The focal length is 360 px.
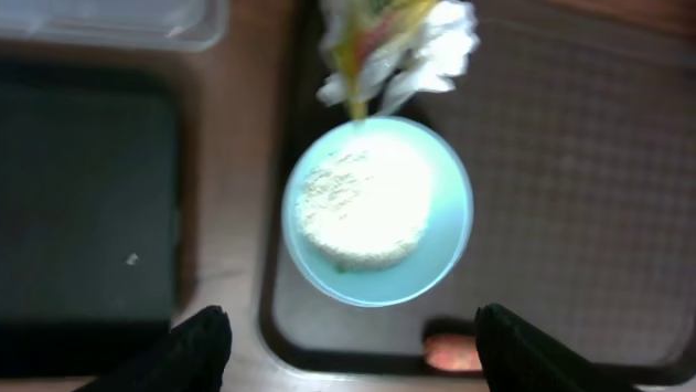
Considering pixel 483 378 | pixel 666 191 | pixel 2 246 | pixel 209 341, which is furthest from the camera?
pixel 666 191

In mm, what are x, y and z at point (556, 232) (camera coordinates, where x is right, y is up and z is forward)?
(176, -31, 299)

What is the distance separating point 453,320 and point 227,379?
18.2 centimetres

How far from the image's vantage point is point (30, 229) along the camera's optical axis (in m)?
0.240

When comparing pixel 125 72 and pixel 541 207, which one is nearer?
pixel 125 72

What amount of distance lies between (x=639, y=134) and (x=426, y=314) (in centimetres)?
24.2

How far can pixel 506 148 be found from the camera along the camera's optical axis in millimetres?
288

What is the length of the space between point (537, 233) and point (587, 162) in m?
0.074

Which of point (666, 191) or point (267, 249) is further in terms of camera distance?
point (666, 191)

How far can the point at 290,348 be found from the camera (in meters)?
0.270

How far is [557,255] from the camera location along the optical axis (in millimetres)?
301

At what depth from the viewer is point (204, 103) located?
0.826ft

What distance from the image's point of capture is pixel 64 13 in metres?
0.231

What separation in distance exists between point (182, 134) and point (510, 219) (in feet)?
0.853

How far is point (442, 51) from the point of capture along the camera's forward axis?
0.234 meters

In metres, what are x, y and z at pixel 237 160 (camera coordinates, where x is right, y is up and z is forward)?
(-0.079, 0.025, 0.258)

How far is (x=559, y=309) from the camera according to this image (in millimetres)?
305

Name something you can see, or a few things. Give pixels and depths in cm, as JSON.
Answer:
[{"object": "wrapper", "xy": [370, 30], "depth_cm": 21.9}]
